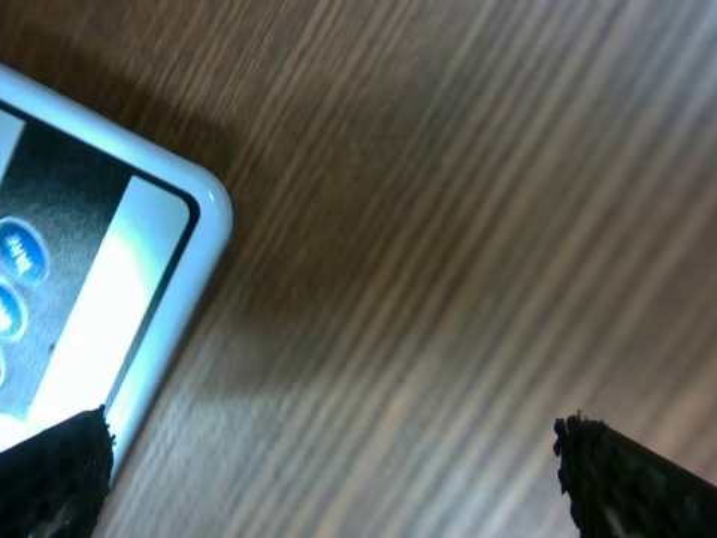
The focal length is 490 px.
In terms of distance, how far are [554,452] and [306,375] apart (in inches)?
2.96

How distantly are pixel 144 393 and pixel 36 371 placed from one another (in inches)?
0.97

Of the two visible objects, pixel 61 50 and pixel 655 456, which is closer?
pixel 655 456

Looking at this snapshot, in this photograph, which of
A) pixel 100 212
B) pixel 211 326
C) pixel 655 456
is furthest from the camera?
pixel 211 326

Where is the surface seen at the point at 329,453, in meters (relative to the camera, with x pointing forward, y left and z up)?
(0.137, 0.008, -0.053)

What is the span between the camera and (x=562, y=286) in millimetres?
133

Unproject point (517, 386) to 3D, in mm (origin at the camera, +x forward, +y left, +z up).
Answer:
(137, -45, -33)

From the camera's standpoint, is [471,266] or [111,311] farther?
[471,266]

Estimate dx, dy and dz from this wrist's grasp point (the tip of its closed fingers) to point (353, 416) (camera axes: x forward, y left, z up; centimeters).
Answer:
(4.1, -0.2, -0.7)

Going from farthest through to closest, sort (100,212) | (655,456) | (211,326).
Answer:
(211,326) → (100,212) → (655,456)

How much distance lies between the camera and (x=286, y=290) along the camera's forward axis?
0.129 metres

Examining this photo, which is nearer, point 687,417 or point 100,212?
point 100,212

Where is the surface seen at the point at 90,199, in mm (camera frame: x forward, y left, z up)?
(104, 59, 15)

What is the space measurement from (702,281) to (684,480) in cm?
8.5

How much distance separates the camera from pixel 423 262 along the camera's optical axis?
5.13 inches

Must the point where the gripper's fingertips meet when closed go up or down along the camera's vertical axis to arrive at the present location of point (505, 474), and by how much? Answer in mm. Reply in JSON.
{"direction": "down", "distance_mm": 26}

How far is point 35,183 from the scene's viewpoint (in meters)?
0.102

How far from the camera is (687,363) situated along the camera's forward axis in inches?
5.46

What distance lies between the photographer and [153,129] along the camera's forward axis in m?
0.121

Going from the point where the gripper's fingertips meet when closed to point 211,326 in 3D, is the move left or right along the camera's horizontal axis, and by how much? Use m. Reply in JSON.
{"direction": "left", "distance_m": 0.037}

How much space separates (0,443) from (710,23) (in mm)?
205

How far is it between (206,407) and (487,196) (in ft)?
0.313

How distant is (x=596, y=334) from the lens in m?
0.136

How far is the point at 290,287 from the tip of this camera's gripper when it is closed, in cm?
4.7

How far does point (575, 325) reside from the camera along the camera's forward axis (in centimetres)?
13.5

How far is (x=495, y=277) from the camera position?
132mm

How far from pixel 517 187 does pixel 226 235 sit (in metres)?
0.076
